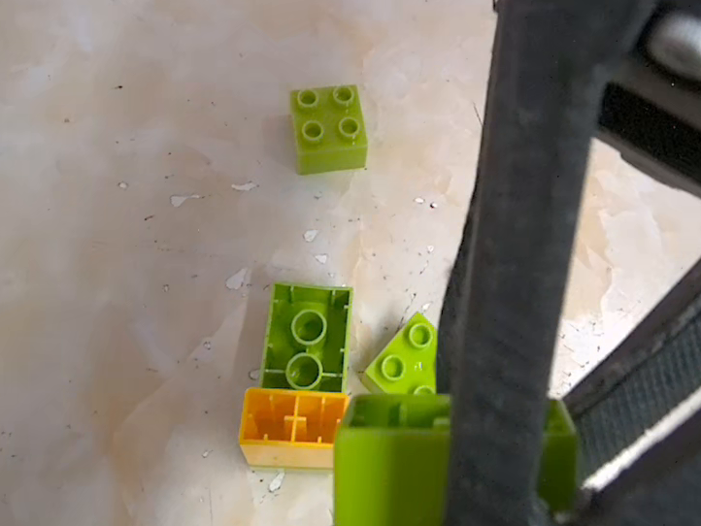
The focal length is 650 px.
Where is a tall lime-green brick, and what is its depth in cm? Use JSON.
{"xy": [327, 111], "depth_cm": 29.5}
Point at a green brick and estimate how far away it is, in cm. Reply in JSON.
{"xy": [308, 324], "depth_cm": 25.9}
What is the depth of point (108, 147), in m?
0.288
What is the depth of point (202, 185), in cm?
28.9
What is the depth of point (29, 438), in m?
0.236
